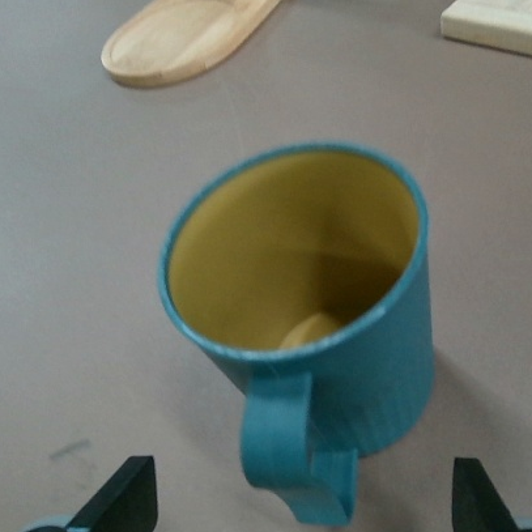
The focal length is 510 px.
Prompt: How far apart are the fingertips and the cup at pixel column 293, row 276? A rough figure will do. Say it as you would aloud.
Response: Four inches

